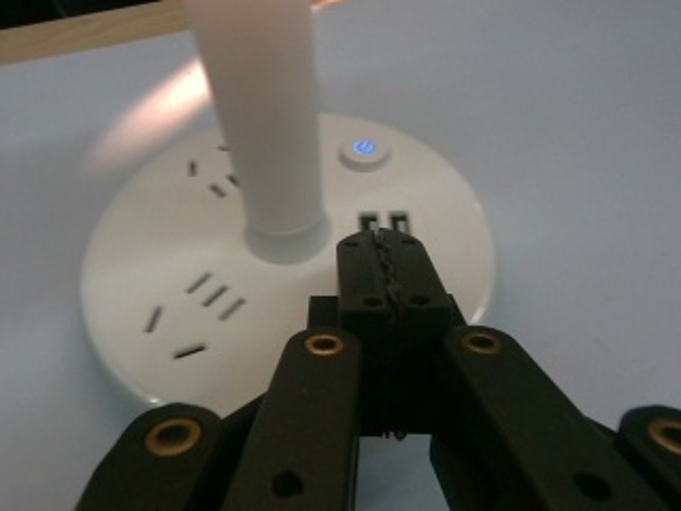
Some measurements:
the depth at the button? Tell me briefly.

Estimated at 0.148m.

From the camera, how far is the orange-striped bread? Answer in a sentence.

This photo doesn't show any orange-striped bread.

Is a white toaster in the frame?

no

